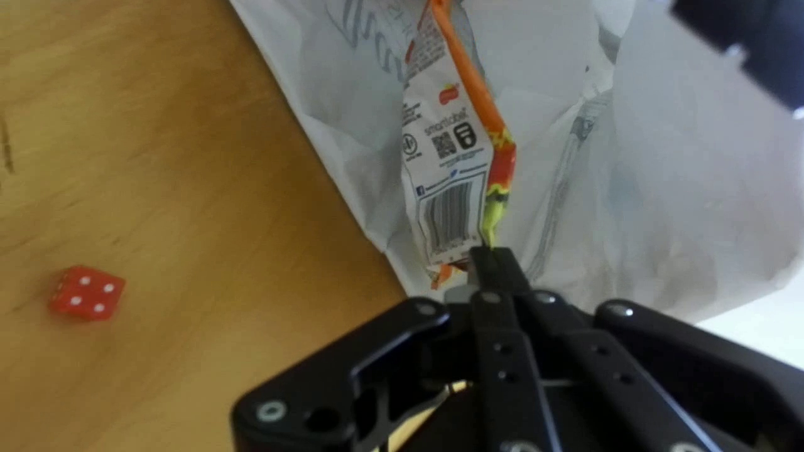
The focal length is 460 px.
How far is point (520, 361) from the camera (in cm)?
9.3
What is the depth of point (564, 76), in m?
0.39
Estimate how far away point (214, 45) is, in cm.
21.6
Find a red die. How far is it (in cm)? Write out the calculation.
Location: (87, 292)
Edges: (78, 318), (95, 268)
Span in pixels = √((95 - 78)² + (318 - 268)²) = 53 px
Physical span ≈ 1.7 cm
Depth = focal length × physical span / span in pixels = 460 × 1.7 / 53 = 14.8 cm
